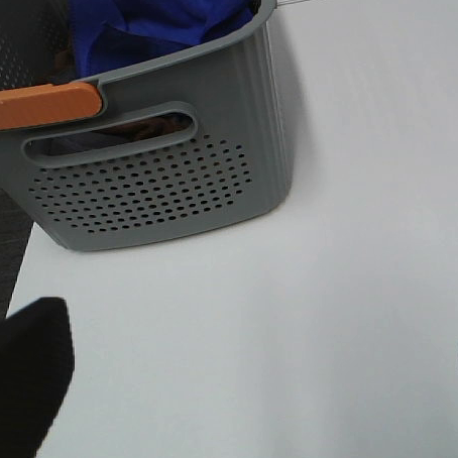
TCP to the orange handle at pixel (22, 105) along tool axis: 20.9 cm
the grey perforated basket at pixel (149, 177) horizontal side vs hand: left
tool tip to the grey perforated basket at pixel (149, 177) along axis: 26.4 cm
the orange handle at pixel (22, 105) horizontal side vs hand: left
